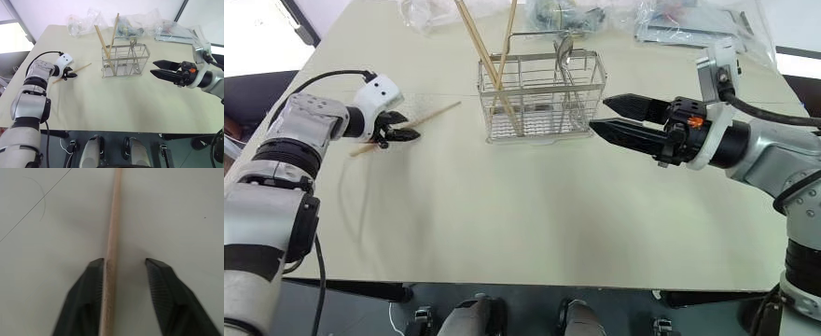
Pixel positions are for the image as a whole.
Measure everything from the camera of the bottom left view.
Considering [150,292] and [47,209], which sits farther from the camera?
[47,209]

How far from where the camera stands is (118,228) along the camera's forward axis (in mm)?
108

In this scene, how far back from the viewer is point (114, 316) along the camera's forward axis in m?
0.093

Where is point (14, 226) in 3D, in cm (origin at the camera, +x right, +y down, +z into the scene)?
(-9.7, -2.6, 13.6)

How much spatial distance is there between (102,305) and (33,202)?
0.397 feet

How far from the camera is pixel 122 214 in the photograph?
110 mm

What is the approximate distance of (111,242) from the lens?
0.339 ft

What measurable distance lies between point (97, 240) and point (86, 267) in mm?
29

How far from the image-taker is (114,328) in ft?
0.294

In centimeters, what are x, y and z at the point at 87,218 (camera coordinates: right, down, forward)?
(-2.1, -2.9, 11.6)

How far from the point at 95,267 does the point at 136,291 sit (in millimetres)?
32

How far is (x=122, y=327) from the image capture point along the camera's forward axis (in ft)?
0.277

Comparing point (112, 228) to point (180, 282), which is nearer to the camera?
point (180, 282)

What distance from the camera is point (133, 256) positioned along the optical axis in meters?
0.100

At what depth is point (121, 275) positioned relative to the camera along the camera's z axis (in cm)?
9.8

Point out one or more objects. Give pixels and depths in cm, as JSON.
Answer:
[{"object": "wooden chopstick", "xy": [111, 256], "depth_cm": 10.2}]

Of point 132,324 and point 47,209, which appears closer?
point 132,324

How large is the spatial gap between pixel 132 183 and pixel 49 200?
3.20 inches
